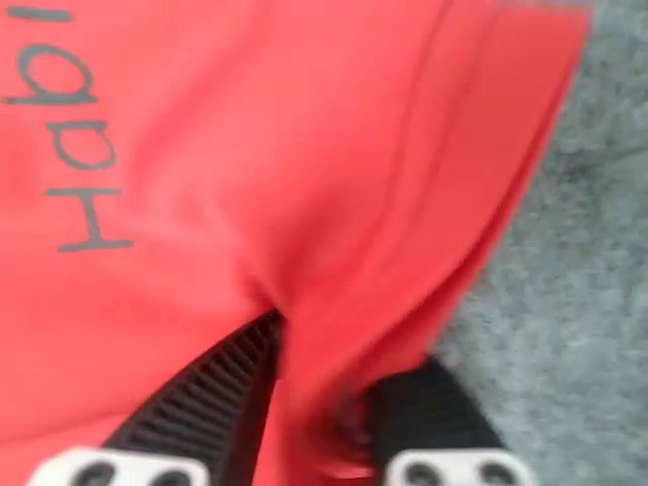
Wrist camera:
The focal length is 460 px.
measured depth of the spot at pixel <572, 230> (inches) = 4.3
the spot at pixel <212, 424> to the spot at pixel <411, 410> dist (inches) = 1.5
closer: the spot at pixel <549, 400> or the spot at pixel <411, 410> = spot at pixel <411, 410>
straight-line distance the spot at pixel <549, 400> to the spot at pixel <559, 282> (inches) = 1.5
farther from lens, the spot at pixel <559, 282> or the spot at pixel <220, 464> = spot at pixel <559, 282>
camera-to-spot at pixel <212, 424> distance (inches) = 3.4
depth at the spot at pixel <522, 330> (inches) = 4.8
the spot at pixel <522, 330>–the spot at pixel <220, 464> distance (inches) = 3.3
